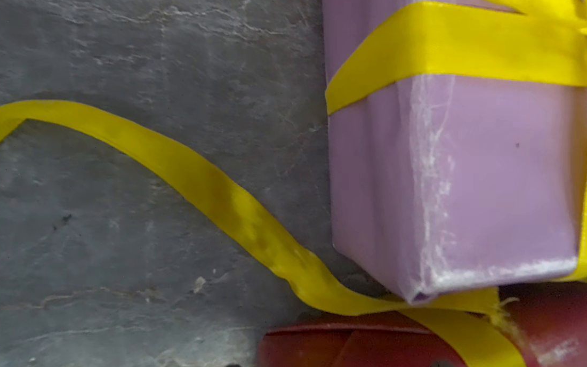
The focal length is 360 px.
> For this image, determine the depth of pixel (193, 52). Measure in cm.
15.3 centimetres
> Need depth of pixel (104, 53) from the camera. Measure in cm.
14.4 centimetres
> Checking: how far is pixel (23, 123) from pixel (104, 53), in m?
0.036 metres
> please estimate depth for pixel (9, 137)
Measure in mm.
136 millimetres
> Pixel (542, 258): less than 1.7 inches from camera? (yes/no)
No
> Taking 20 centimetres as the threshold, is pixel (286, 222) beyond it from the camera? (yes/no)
No
